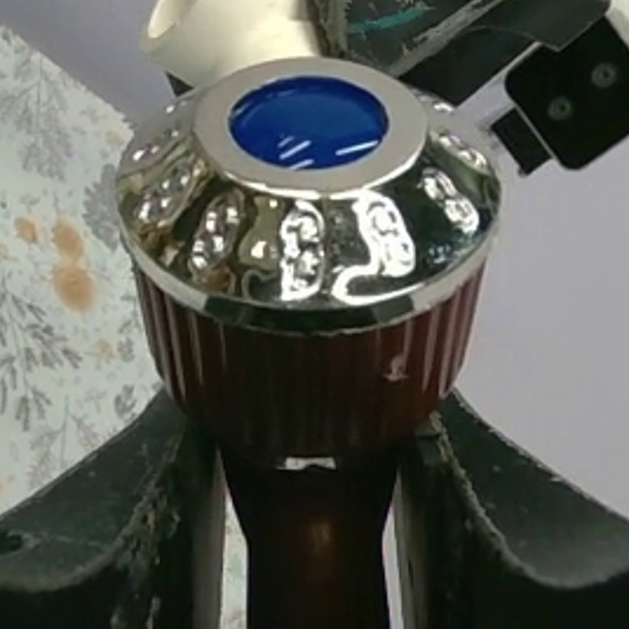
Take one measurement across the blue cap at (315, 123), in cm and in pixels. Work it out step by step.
True size ≈ 1.6 cm
Opposite edges: (231, 123), (386, 123)
Apparent size = 386 − 231 = 155 px
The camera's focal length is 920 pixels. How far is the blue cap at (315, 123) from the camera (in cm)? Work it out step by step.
Distance = focal length × true size / apparent size = 920 × 1.6 / 155 = 9.5 cm
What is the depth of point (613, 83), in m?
0.293
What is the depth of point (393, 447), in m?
0.107
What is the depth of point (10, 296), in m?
0.645
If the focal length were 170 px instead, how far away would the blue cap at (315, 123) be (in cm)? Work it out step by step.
Distance = focal length × true size / apparent size = 170 × 1.6 / 155 = 1.8 cm
